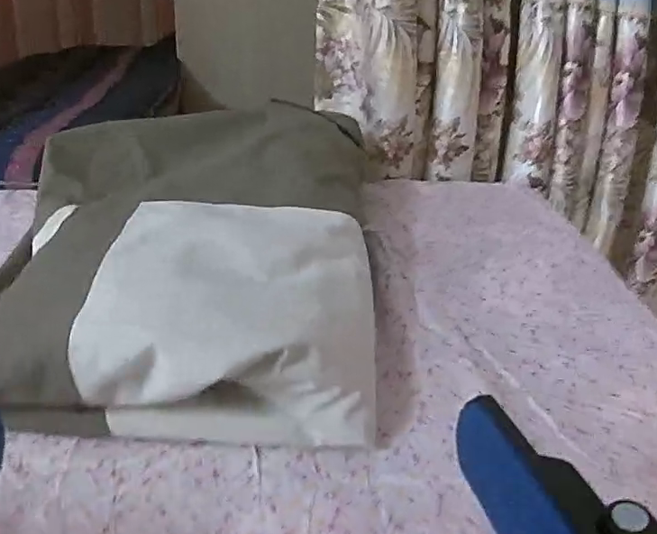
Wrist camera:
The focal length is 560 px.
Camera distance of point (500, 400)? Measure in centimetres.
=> 33.6 centimetres
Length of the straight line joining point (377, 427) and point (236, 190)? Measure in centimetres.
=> 20.3 centimetres
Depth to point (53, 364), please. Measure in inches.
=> 10.1 inches
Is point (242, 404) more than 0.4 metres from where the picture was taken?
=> nope
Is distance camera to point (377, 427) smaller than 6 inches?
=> nope
